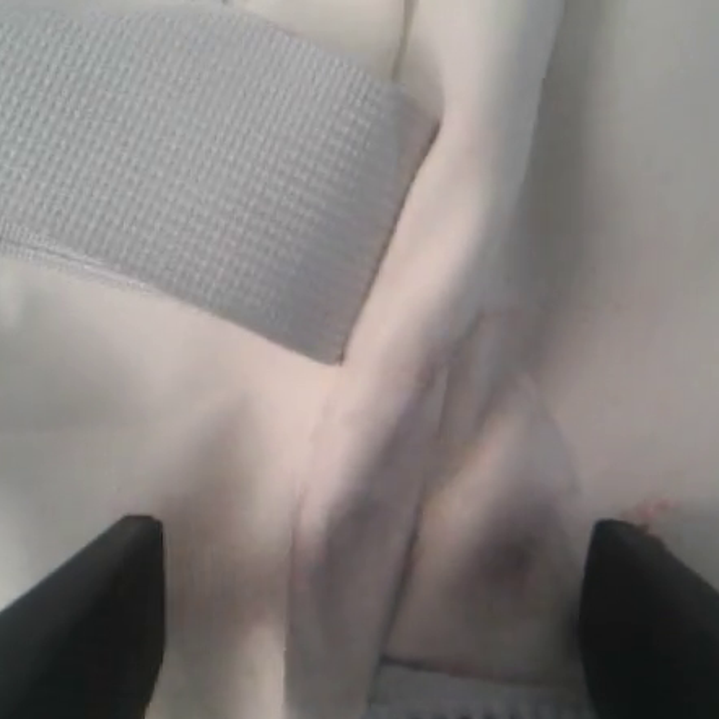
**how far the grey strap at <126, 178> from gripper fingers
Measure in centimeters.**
About 6.6cm from the grey strap at <126, 178>.

